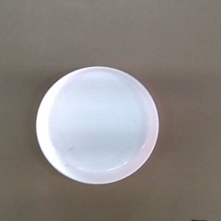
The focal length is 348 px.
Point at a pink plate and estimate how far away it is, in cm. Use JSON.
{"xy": [97, 124], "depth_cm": 53.8}
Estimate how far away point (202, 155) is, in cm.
56.0
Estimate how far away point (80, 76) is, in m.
0.52
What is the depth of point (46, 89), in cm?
52.6
